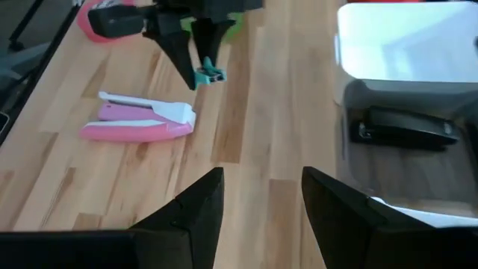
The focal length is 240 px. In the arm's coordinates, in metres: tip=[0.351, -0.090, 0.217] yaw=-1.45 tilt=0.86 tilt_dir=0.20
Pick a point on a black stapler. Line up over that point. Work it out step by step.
Black stapler: pixel (404, 131)
Going straight down, the gripper lands at: (267, 234)
Gap right in the image ≈ 0.179 m
Gap up in the image ≈ 0.115 m
Image right, in the arm's axes = (cos(yaw), sin(yaw)) = (cos(-1.45), sin(-1.45)) = (0.121, -0.993)
Image up, in the arm's axes = (-sin(yaw), cos(yaw)) = (0.993, 0.121)
Move = gap right × image right + gap up × image up = 0.179 × (0.121, -0.993) + 0.115 × (0.993, 0.121) = (0.136, -0.164) m
Goal = tip + move = (0.351, -0.090) + (0.136, -0.164) = (0.487, -0.254) m
Distance to move = √(0.136² + (-0.164)²) = 0.213 m
Lined up to begin with (within 0.02 m)? 0.213 ≥ 0.02, so no
